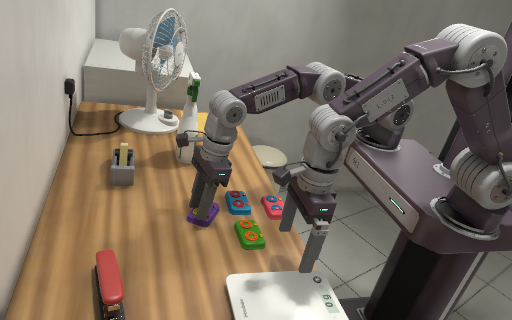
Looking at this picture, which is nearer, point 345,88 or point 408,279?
point 345,88

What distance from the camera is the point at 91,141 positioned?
117.0 cm

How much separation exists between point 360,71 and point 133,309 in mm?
2046

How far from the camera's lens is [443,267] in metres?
1.087

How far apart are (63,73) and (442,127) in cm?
251.9

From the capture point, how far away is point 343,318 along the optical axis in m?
0.727

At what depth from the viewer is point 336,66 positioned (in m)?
2.288

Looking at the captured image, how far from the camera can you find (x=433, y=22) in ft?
7.576

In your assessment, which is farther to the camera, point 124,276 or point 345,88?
point 345,88

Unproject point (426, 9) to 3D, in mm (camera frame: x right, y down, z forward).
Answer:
(1008, -890, 2255)

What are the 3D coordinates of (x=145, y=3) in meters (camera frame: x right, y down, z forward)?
(-0.538, -0.762, 1.857)

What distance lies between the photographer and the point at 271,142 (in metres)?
2.434

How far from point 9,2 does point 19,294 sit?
0.479 meters

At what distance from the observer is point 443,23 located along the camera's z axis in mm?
2330

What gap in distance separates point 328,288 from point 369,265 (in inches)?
56.43

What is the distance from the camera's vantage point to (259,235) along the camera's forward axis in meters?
0.896

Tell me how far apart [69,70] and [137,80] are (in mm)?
347

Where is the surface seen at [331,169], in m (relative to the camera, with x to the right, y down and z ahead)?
(0.131, 0.016, 0.660)

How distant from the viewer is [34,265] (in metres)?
0.717

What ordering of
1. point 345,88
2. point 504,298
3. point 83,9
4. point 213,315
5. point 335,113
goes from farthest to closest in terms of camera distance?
point 504,298 → point 83,9 → point 345,88 → point 213,315 → point 335,113

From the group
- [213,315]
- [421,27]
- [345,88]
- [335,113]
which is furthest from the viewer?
[421,27]

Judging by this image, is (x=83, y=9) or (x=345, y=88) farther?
(x=83, y=9)

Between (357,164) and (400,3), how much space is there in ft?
5.078
